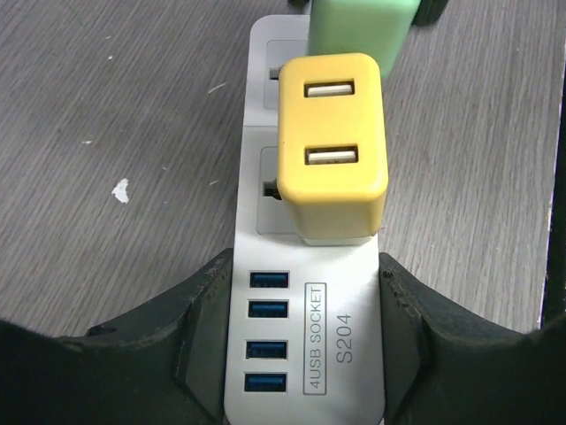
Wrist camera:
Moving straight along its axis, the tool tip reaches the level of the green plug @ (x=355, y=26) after 13 mm.
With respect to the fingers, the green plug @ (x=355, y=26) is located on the right.
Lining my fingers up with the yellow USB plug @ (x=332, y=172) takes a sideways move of 8 mm to the right.
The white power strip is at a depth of 114 mm.
